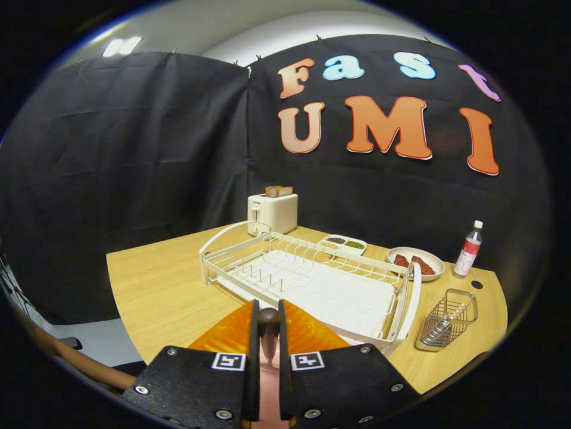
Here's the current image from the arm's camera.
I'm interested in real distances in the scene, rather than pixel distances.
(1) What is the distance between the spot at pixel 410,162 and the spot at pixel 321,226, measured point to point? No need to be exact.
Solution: 20 inches
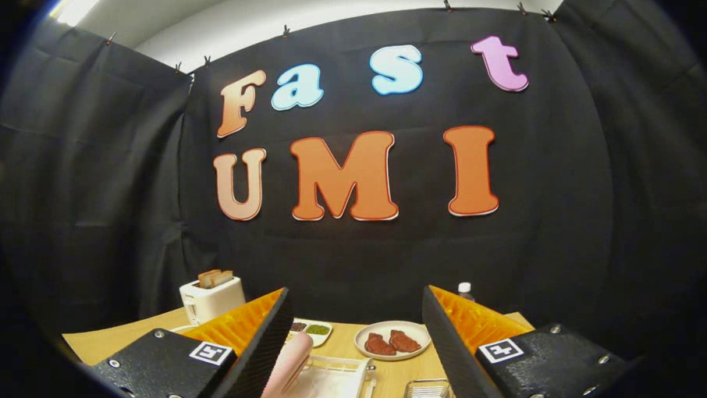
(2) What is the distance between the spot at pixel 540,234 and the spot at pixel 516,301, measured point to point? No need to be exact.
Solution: 10 inches
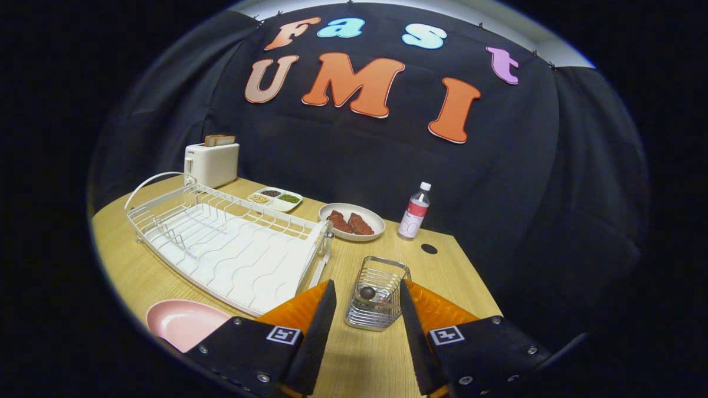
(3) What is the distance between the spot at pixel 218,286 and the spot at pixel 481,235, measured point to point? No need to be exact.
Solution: 34 inches
